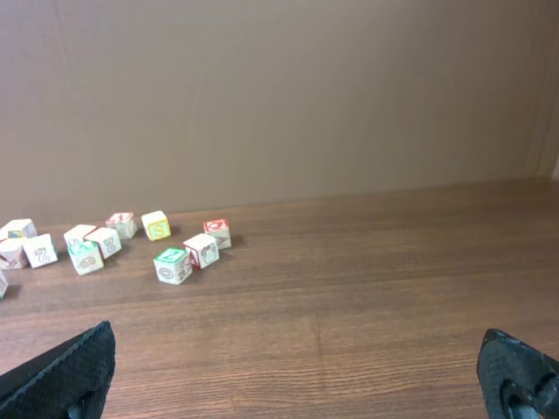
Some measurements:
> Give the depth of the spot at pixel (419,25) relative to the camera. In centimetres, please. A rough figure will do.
53 cm.
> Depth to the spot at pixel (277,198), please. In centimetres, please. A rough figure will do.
63 cm.
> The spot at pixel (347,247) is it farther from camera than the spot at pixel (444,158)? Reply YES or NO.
NO.
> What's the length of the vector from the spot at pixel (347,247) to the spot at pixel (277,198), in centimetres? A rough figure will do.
19 cm.
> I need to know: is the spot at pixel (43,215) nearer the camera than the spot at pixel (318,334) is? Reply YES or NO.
NO.
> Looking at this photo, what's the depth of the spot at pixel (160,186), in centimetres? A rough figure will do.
61 cm.
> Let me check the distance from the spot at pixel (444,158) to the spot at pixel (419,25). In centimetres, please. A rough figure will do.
22 cm.
